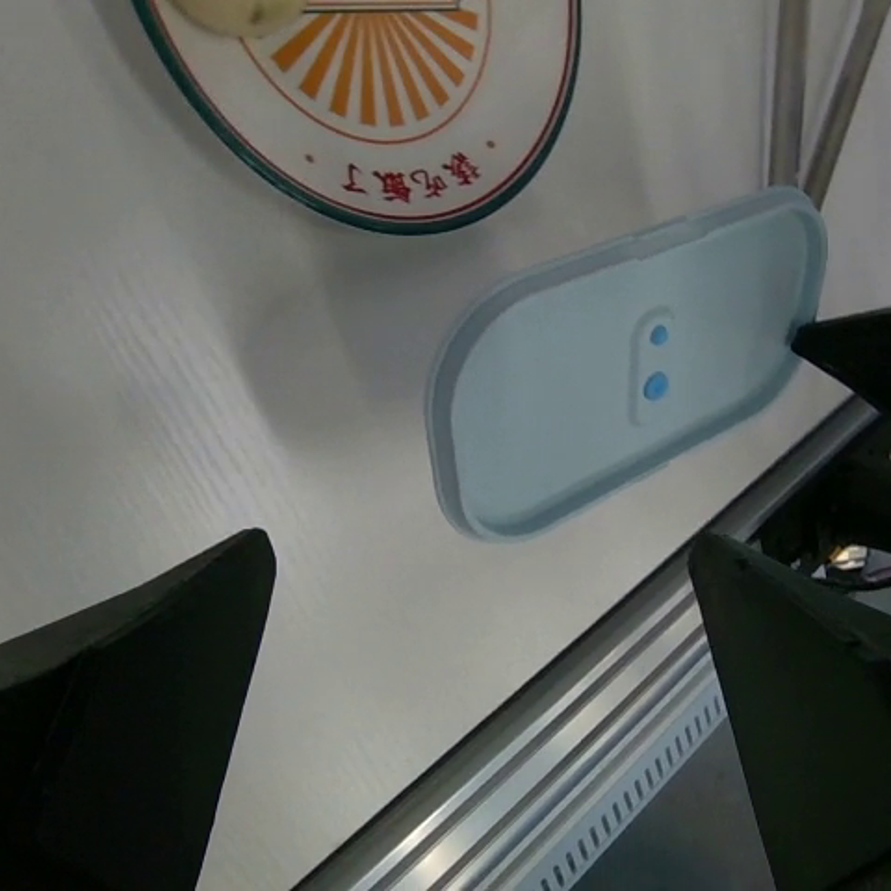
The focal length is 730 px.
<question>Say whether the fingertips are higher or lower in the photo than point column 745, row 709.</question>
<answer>higher</answer>
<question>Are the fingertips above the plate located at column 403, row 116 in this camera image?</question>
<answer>no</answer>
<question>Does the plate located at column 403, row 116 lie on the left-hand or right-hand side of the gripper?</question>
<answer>left</answer>
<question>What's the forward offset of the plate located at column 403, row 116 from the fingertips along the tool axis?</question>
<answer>around 22.3 cm</answer>
